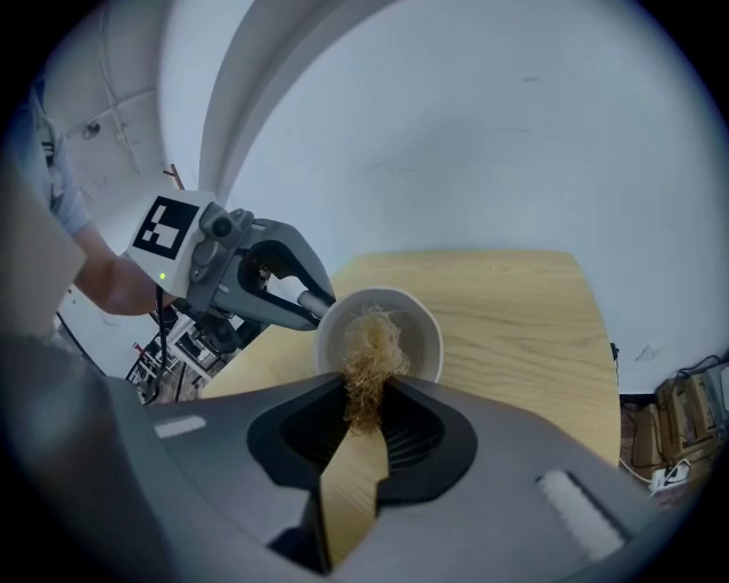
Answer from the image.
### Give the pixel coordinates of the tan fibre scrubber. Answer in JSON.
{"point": [367, 363]}

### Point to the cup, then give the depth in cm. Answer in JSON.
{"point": [384, 334], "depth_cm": 10}

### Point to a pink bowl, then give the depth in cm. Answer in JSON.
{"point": null, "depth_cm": null}

